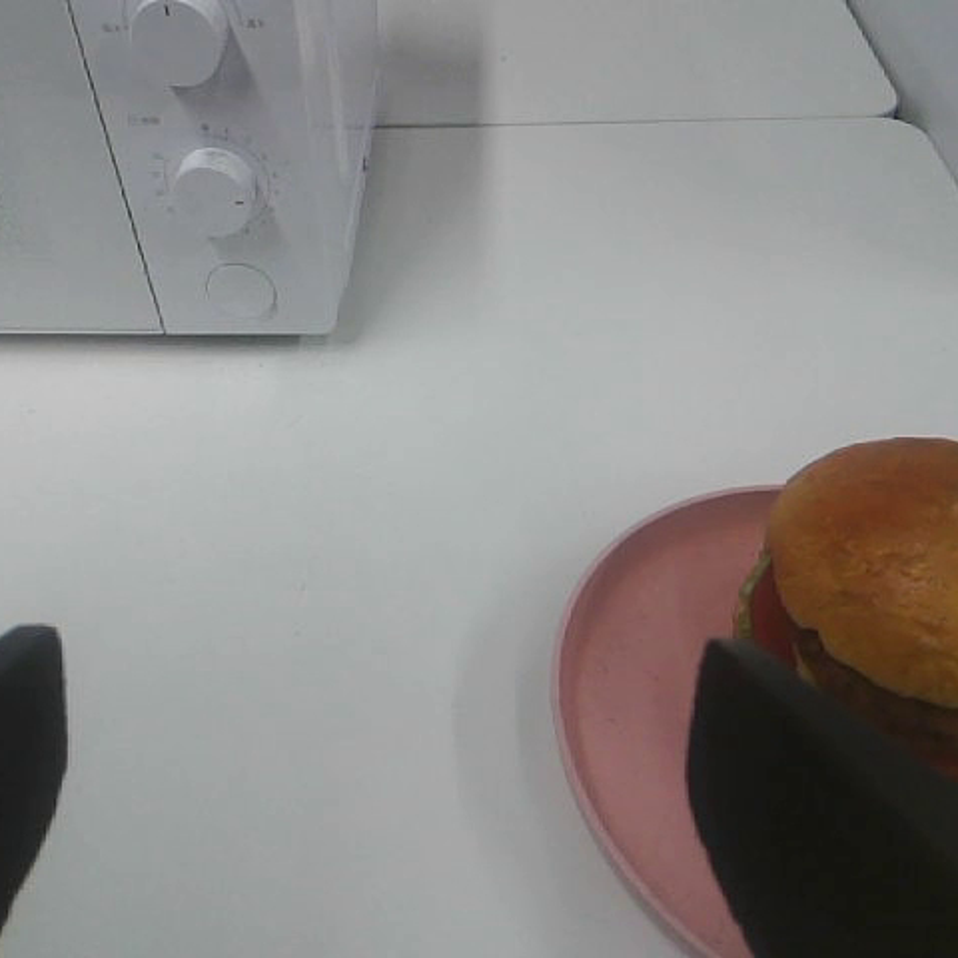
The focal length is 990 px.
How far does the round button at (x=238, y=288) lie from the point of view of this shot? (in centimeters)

50.9 centimeters

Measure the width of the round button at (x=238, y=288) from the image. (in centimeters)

3.4 centimeters

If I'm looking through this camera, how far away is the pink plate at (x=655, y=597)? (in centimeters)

38.9 centimeters

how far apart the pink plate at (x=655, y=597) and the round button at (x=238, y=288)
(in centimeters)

25.7 centimeters

